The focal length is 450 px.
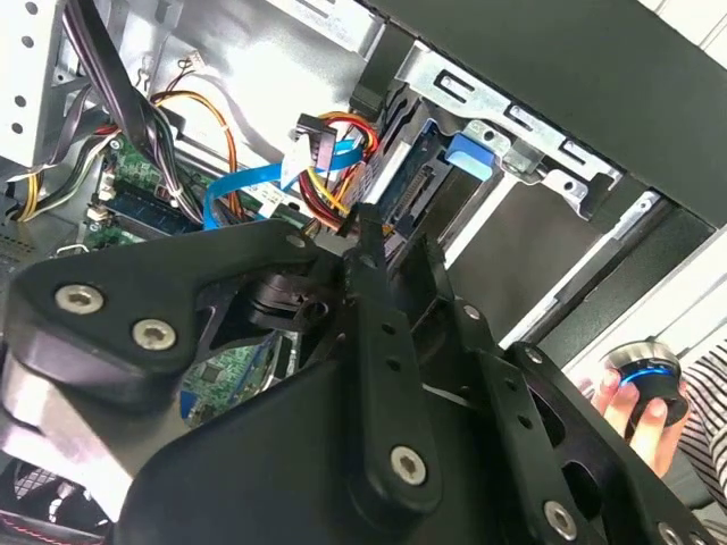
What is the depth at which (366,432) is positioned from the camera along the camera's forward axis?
6.5 centimetres

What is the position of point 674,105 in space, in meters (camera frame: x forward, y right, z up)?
(0.133, 0.093, 0.049)

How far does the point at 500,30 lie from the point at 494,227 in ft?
0.575

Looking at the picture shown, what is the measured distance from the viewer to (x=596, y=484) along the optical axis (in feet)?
0.299

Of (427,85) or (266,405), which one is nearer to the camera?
(266,405)

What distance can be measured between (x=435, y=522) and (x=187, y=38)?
0.309m

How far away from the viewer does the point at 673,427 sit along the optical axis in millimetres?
401

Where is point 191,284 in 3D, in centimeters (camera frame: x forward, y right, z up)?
(8.1, -3.1, -0.3)

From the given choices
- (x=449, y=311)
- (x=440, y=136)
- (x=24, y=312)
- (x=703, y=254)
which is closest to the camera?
(x=24, y=312)

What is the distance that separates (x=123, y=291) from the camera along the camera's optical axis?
7.2cm

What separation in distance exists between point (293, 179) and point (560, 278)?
111 millimetres

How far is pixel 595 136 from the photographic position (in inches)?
5.44

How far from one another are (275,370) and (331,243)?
0.234 metres

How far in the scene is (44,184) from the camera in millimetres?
330

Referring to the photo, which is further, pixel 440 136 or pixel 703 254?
pixel 703 254

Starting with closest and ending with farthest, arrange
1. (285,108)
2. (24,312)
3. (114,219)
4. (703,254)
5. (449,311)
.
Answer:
(24,312) < (449,311) < (285,108) < (114,219) < (703,254)

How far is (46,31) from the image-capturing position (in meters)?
0.138

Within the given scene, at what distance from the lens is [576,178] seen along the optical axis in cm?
16.1

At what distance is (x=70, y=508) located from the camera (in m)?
0.322

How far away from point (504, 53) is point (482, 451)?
107 mm

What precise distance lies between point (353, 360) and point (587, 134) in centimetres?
10.8

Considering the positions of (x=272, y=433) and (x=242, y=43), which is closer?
(x=272, y=433)

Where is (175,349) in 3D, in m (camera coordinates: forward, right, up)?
(0.067, -0.028, -0.012)
